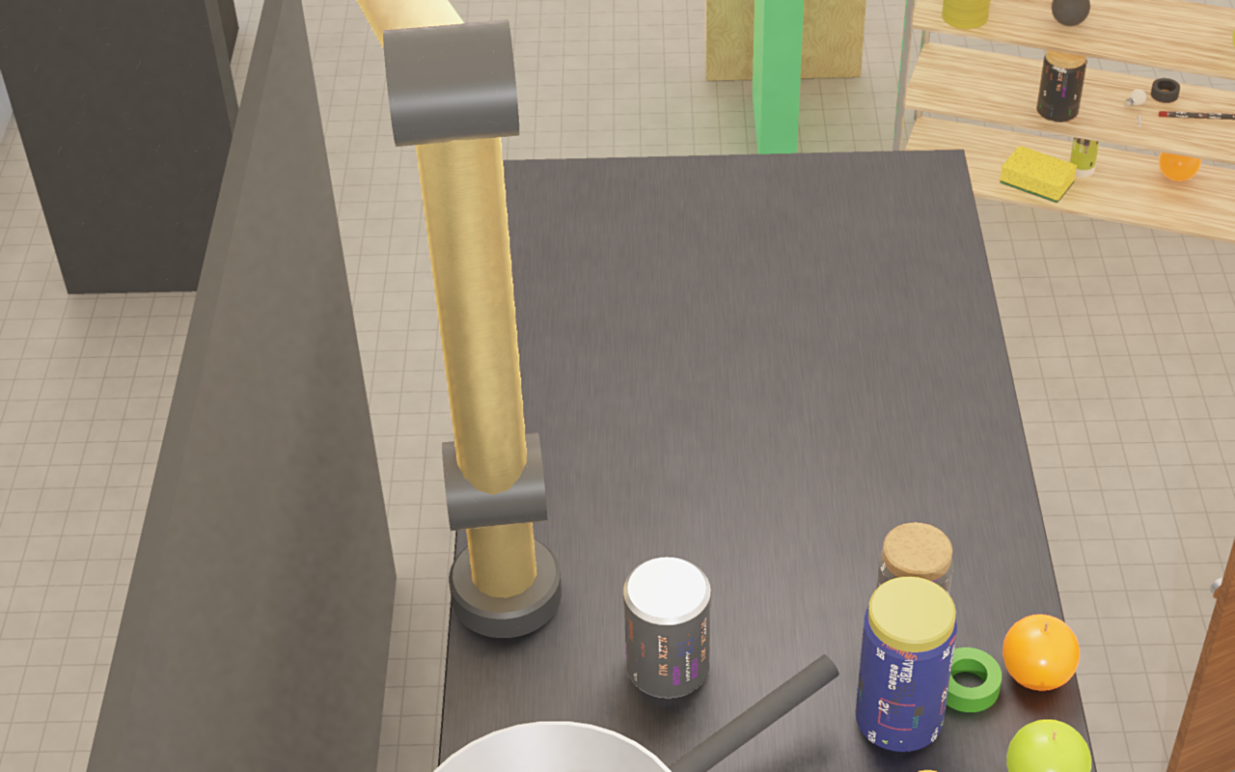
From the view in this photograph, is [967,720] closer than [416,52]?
No

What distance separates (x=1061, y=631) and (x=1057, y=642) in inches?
0.50

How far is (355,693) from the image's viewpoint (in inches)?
94.49

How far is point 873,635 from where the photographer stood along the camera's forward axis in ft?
5.181

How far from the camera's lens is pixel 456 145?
1.313 metres

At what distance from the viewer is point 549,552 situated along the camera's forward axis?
5.852 feet

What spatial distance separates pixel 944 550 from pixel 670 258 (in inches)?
24.18

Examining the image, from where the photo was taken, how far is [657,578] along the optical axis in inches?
65.36

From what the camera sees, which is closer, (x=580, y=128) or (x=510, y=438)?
(x=510, y=438)

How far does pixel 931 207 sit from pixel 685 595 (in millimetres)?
717

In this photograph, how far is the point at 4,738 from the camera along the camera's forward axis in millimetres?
2619

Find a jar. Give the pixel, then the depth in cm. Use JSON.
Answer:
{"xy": [905, 664], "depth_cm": 156.8}

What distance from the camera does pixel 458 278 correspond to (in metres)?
1.424

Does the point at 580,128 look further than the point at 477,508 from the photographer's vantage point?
Yes

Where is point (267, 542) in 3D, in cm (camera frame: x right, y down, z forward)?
(-33.8, 15.1, 187.6)

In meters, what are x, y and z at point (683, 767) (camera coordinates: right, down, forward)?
(0.054, 0.314, 1.597)

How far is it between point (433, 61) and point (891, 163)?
1.064m

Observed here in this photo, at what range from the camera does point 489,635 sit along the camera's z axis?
5.752ft
